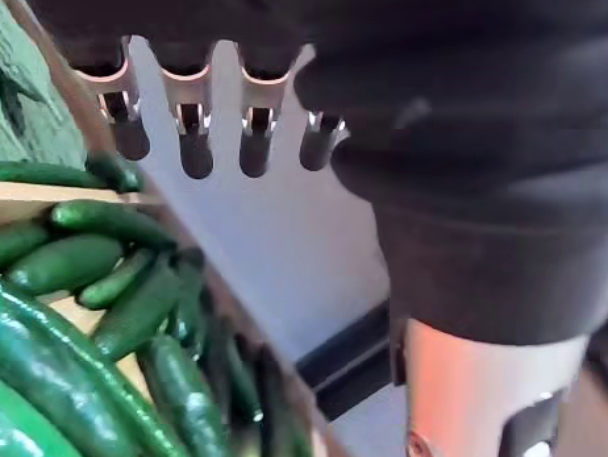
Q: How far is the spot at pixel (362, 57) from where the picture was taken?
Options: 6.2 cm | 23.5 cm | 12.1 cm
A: 6.2 cm
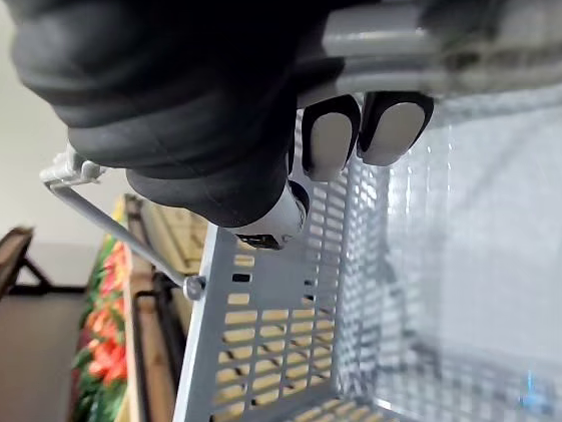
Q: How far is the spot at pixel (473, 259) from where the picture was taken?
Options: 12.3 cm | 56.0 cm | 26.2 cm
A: 26.2 cm
